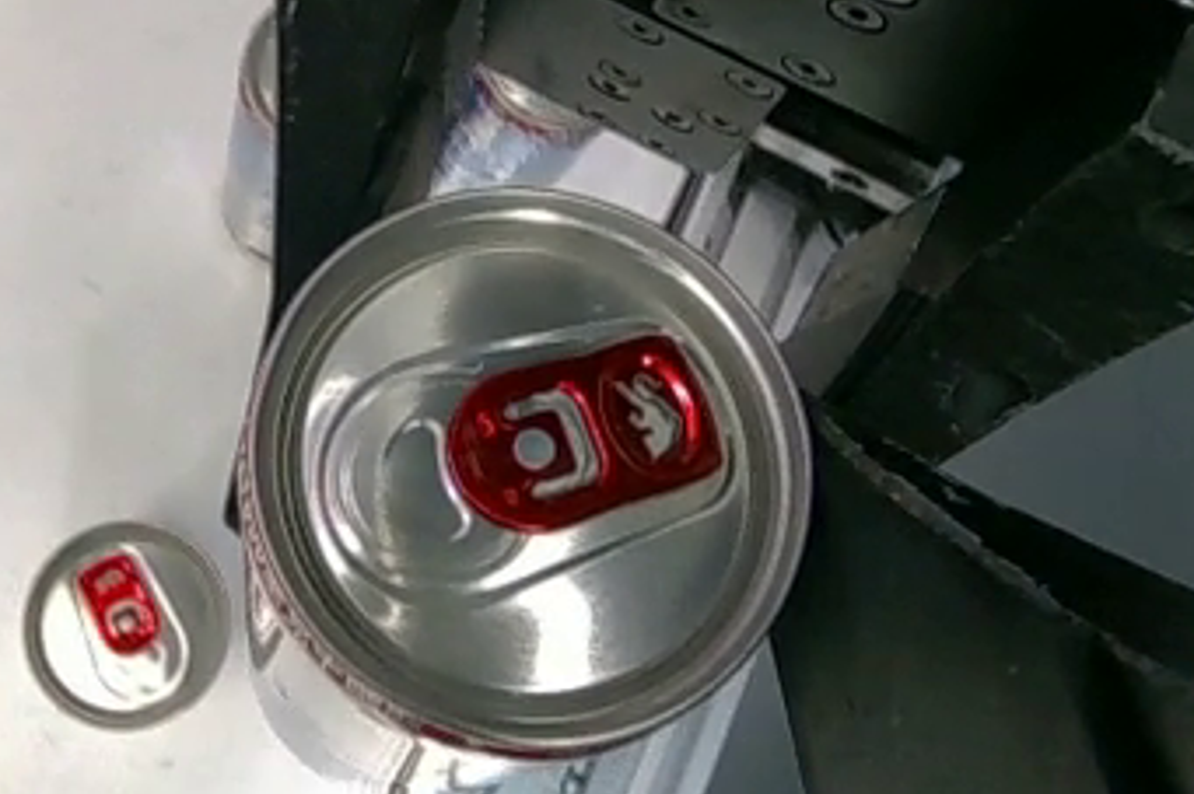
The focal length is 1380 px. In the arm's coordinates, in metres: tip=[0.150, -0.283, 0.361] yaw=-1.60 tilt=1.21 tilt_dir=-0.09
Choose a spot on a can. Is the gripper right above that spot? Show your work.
Can: at (526, 459)
Going straight down, the gripper lands at: (346, 405)
Offset right in the image ≈ 0.012 m
Offset up in the image ≈ -0.010 m
Image right, in the arm's axes = (cos(yaw), sin(yaw)) = (cos(-1.60), sin(-1.60)) = (-0.029, -1.000)
Image up, in the arm's axes = (-sin(yaw), cos(yaw)) = (1.000, -0.029)
Move = offset right × image right + offset up × image up = 0.012 × (-0.029, -1.000) + (-0.010) × (1.000, -0.029) = (-0.010, -0.012) m
Target = tip + move = (0.150, -0.283) + (-0.010, -0.012) = (0.140, -0.295) m
Length of the move = √((-0.010)² + (-0.012)²) = 0.016 m
Lined up (within 0.02 m)? 0.016 < 0.02, so yes
